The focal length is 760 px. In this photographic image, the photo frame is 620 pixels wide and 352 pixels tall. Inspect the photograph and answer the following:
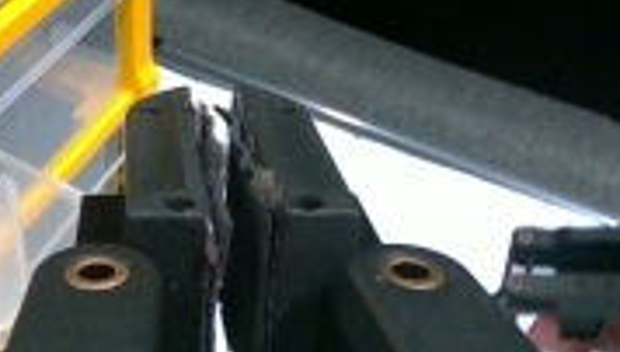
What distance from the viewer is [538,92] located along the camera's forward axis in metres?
1.45

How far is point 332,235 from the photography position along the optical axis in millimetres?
82

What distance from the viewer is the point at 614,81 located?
4.531ft

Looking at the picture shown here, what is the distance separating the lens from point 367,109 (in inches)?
56.33

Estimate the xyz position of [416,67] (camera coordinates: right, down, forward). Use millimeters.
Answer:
(193, -209, 1520)

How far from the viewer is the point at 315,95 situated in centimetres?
144.0

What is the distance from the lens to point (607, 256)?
1.096 ft

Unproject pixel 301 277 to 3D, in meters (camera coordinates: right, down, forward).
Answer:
(-0.001, 0.011, 0.083)

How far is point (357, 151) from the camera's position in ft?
1.75

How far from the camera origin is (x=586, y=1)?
1.30 m

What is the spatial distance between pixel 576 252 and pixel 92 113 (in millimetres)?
215

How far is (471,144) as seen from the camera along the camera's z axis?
1.41 m

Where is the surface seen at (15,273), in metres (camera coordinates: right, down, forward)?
(-0.105, 0.036, 0.259)
